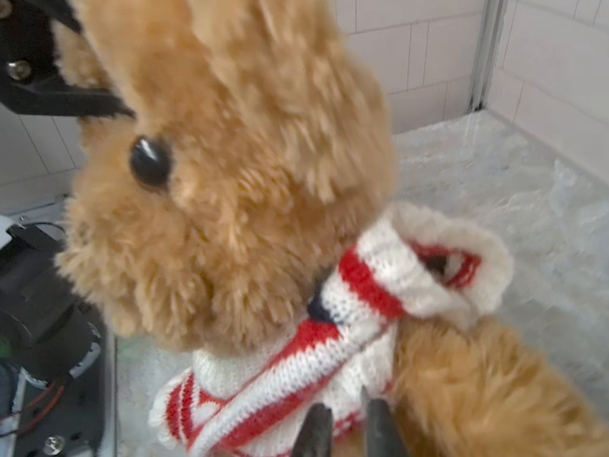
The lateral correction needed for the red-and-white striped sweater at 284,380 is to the left.
